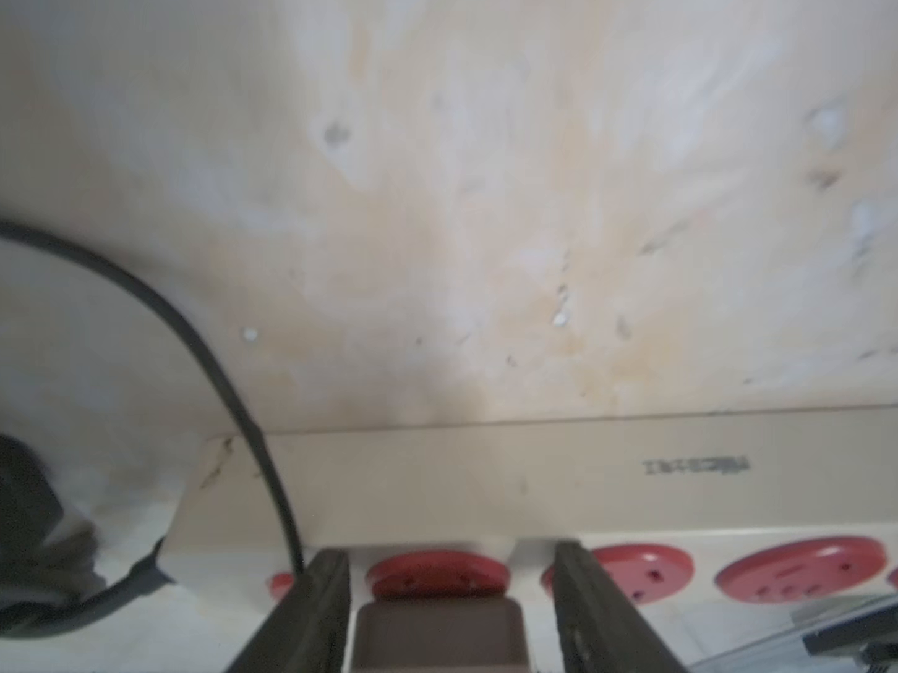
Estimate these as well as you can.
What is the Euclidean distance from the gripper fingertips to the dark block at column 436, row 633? 15 mm
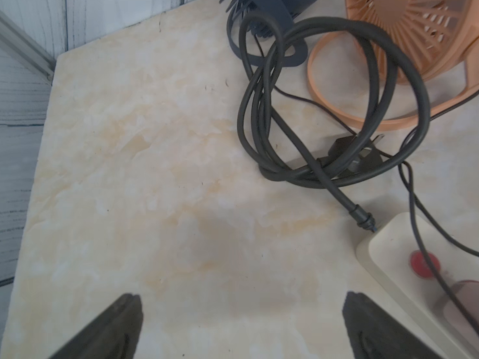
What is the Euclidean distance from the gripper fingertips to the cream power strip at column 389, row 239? 124 mm
